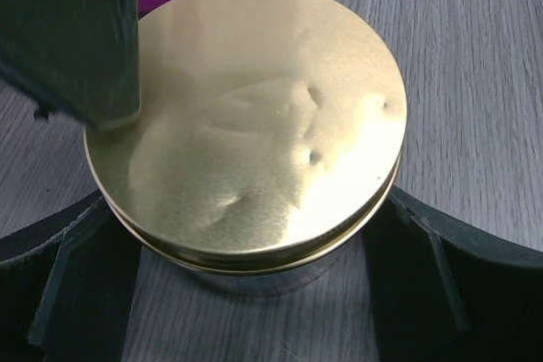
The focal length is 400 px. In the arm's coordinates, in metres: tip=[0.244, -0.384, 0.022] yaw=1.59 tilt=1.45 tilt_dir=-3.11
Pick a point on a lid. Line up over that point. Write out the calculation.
Lid: at (261, 145)
Spot straight below the gripper: (255, 181)
Error right in the picture ≈ 0.010 m
Error up in the picture ≈ -0.019 m (measured parallel to the ground, though from here the point appears above the landing spot)
Picture right, in the arm's axes = (cos(yaw), sin(yaw)) = (cos(1.59), sin(1.59)) = (-0.019, 1.000)
Picture up, in the arm's axes = (-sin(yaw), cos(yaw)) = (-1.000, -0.019)
Move = error right * picture right + error up * picture up = 0.010 * (-0.019, 1.000) + (-0.019) * (-1.000, -0.019) = (0.019, 0.010) m
Goal = tip + move = (0.244, -0.384) + (0.019, 0.010) = (0.263, -0.374) m
Distance to move = sqrt(0.019^2 + 0.010^2) = 0.021 m
Lined up already (within 0.02 m)? 0.021 >= 0.02, so no
